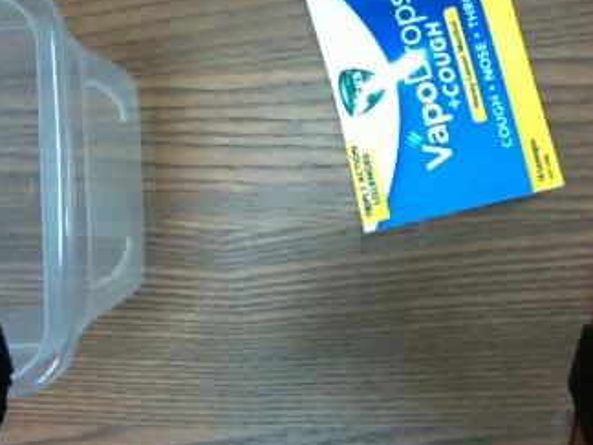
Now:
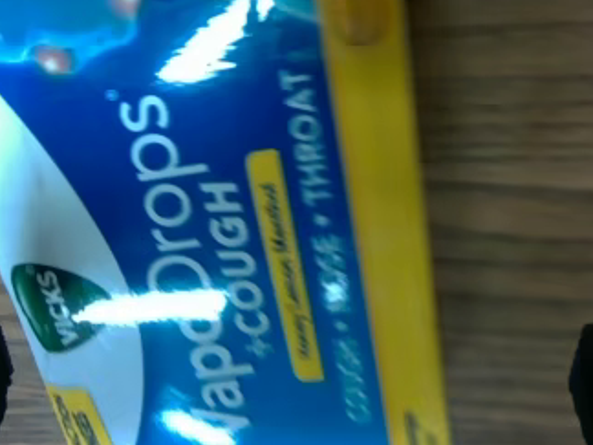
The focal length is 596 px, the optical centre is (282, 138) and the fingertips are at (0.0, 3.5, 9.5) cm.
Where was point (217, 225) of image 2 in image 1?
[432, 42]
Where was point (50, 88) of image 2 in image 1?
out of view
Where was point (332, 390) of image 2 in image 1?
[491, 127]
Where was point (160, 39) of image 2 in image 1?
out of view
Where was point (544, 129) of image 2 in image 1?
[570, 27]
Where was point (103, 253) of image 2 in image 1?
[382, 60]
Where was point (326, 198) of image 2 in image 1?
[478, 25]
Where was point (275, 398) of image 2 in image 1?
[464, 134]
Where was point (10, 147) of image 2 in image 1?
[344, 17]
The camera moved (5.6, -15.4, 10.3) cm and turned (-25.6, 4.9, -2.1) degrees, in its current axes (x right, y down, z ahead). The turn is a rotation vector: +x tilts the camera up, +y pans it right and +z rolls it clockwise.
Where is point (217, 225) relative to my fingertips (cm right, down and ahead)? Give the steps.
In image 1: (432, 42)
Lens distortion: small
Corrected for the turn = (432, 42) rotated by (25.6, -4.9, 2.1) degrees = (411, -264)
Disparity in y = -264 - 225 = -489 px
Pixels from centre = -264 - 138 = -402 px
Depth = (focal length * move down - pixels from centre * move ahead) / disparity = (596 * (-15.4) - (-402) * 10.3) / (-489) = (-9178.4 - (-4140.6)) / (-489) = -5037.8 / (-489) = 10.3 cm
Right of the camera = (x - centre x) * depth / focal length = (217 - 282) * 10.3 / 596 = -1.1 cm
Down from the camera = (y - centre y) * depth / focal length = (225 - 138) * 10.3 / 596 = 1.5 cm
Offset = (right, down, depth) - fingertips = (-1.1, 1.5, 10.3) - (0.0, 3.5, 9.5) = (-1.1, -2.0, 0.8) cm
Between the fingers? no
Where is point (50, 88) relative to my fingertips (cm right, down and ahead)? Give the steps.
In image 1: out of view, so can't triangulate
Estimated depth ≈ 9.6 cm
Right of the camera = (x - centre x) * depth / focal length = (50 - 282) * 9.6 / 596 = -3.7 cm
Down from the camera = (y - centre y) * depth / focal length = (88 - 138) * 9.6 / 596 = -0.8 cm
Offset = (right, down, depth) - fingertips = (-3.7, -0.8, 9.6) - (0.0, 3.5, 9.5) = (-3.7, -4.3, 0.1) cm
Between the fingers? no
